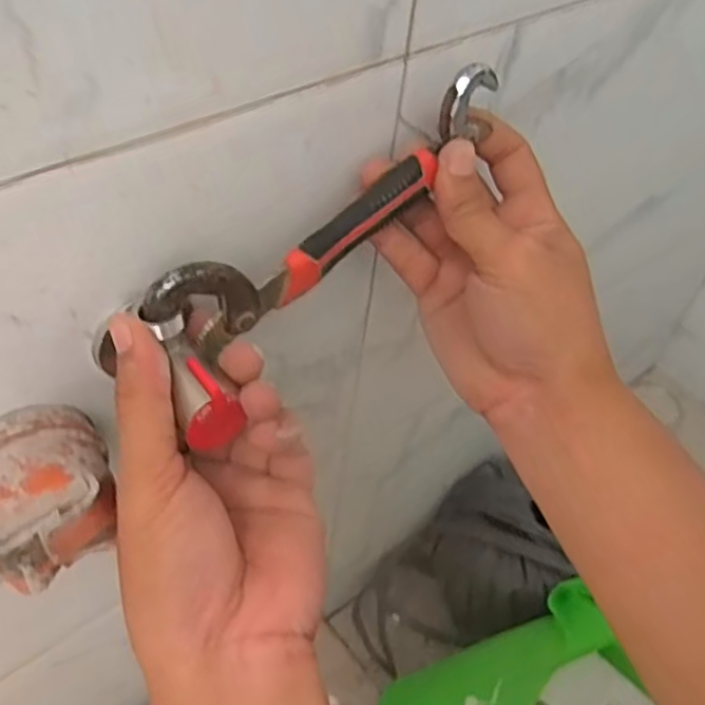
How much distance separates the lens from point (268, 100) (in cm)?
27.5

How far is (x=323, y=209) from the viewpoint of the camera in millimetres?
332

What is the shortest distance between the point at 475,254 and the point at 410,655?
0.556 metres

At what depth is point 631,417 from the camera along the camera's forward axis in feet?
1.018

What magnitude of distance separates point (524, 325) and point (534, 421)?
45mm

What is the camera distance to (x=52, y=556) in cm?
27.6

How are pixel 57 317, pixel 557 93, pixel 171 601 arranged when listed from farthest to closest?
pixel 557 93, pixel 57 317, pixel 171 601

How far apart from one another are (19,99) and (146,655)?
18.8 cm

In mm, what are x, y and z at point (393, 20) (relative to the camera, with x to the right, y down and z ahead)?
(17, -136, 294)

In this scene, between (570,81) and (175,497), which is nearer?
(175,497)

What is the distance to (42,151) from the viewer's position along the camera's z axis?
22.9 cm

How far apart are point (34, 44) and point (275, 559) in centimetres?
19.2

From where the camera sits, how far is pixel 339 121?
0.307 metres

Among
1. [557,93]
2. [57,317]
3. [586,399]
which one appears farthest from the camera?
[557,93]

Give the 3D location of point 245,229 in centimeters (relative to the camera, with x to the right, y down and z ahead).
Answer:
(-4.6, -5.3, 30.9)

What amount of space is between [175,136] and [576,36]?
0.248 metres

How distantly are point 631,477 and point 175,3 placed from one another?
0.247 meters

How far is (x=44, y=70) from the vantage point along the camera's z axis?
213 millimetres

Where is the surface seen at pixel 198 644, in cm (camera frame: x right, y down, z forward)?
(-5.3, 10.0, 24.6)

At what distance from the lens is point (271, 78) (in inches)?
10.62

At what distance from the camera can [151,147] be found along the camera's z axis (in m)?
0.254

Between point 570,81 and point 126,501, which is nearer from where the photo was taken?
point 126,501

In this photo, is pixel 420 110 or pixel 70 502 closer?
pixel 70 502
